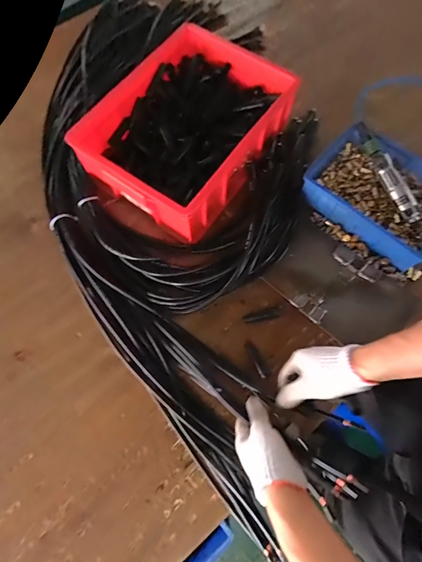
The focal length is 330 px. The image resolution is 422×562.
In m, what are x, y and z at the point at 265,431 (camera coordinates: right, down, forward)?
(0.076, 0.209, 0.462)

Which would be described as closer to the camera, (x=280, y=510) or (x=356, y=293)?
(x=280, y=510)

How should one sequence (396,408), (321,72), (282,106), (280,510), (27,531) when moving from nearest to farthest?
(280,510) → (27,531) → (396,408) → (282,106) → (321,72)

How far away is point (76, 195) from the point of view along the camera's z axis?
717 mm

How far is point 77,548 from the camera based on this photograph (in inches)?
21.27

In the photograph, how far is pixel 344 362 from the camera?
442 mm

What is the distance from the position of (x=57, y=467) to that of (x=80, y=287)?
319mm

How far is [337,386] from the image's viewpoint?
0.450m

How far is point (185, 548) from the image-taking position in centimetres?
54.2

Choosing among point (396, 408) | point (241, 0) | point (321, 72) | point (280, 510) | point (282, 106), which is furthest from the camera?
point (321, 72)

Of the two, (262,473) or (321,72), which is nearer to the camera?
(262,473)

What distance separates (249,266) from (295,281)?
0.099 m

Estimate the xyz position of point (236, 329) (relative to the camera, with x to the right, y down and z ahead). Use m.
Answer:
(0.052, 0.097, 0.664)

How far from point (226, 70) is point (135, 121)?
0.242 meters

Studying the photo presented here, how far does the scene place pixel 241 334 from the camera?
661mm

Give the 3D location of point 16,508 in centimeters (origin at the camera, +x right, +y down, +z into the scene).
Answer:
(-32.4, 38.0, 55.6)

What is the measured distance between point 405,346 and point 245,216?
41.3 centimetres

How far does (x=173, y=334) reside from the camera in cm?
63.4

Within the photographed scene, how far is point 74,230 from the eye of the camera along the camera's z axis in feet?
2.234

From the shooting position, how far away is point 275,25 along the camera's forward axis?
1.086 meters

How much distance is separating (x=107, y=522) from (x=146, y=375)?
0.241 metres

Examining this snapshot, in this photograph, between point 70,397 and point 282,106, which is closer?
point 70,397

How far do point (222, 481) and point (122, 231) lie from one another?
1.673 feet
